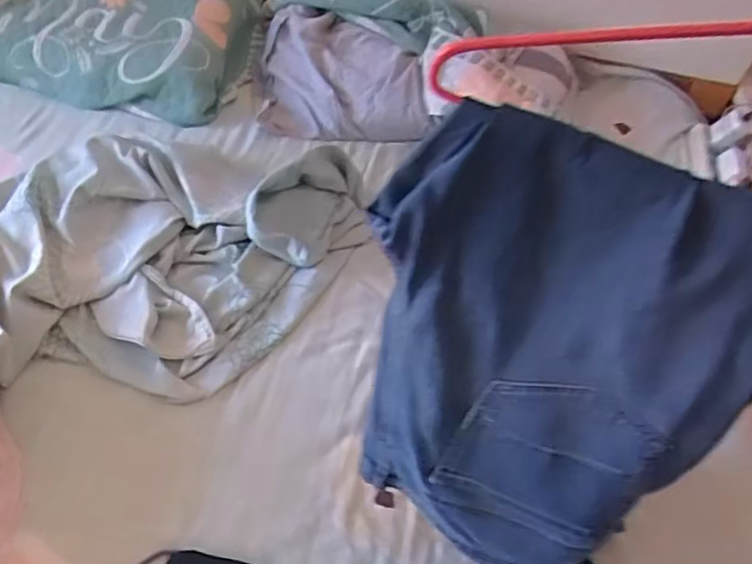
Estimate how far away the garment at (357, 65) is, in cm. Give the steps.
Edges: (259, 73), (423, 73)
True span: about 29.3 cm
Apparent span = 423 - 259 = 164 px
Focal length: about 660 px
Distance from the camera = focal length * true span / apparent span = 660 * 29.3 / 164 = 117.9 cm
